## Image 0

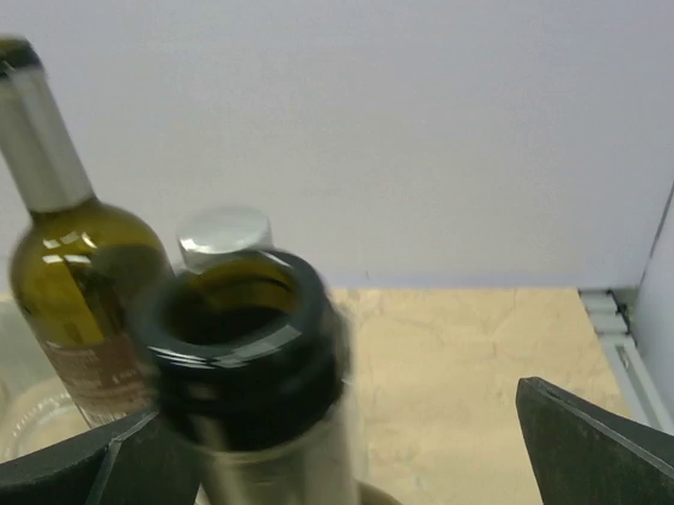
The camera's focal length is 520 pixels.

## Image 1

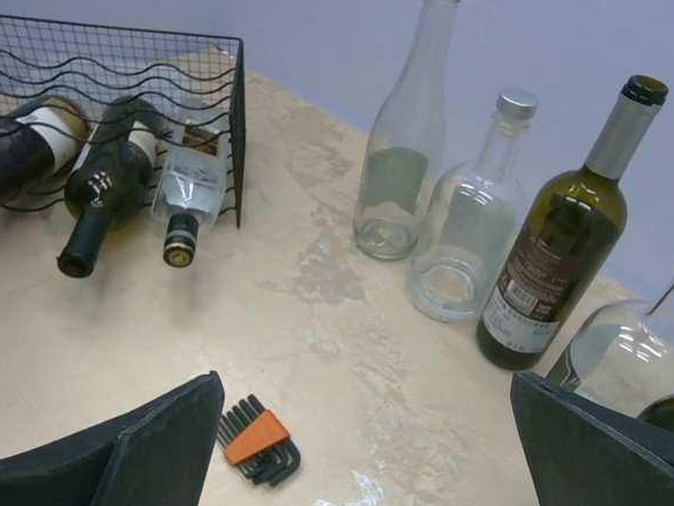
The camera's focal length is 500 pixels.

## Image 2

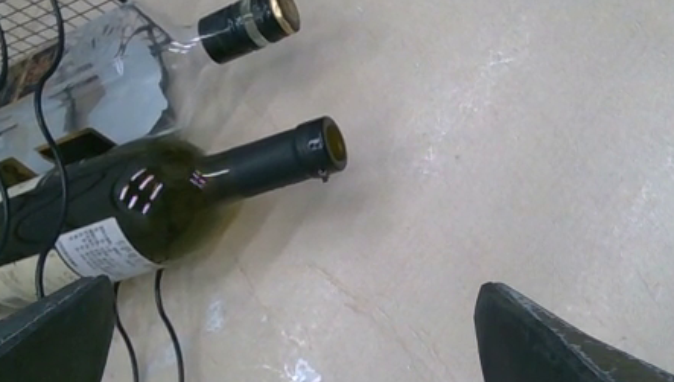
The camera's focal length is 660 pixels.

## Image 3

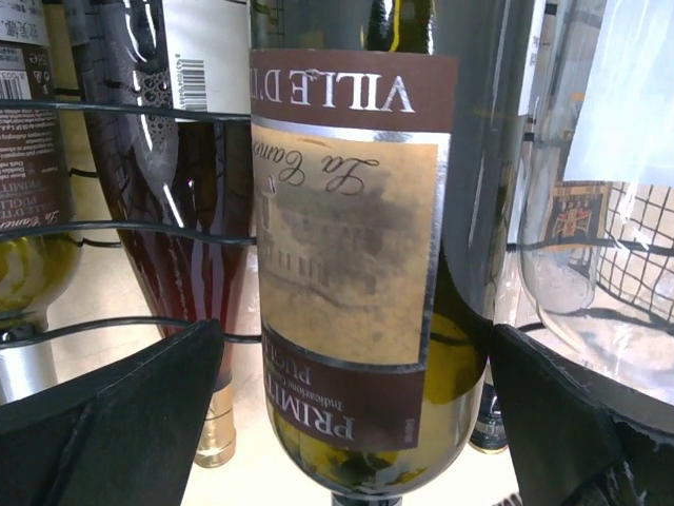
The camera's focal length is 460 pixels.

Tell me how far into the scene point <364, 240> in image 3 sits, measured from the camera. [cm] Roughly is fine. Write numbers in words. ten centimetres
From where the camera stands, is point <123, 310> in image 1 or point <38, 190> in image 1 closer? point <123, 310> in image 1
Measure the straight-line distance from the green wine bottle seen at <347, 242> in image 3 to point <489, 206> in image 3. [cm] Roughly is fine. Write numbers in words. four centimetres
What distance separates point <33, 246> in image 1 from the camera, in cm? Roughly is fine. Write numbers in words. fifty-five centimetres
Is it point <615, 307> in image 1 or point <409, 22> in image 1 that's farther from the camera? point <409, 22> in image 1
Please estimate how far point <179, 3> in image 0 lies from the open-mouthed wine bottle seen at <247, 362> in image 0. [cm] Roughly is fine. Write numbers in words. forty-two centimetres
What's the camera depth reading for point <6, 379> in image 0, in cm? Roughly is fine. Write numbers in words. thirty-two centimetres
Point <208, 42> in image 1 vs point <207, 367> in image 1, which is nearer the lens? point <207, 367> in image 1
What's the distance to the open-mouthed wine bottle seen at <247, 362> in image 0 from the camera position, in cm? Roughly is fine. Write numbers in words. six centimetres
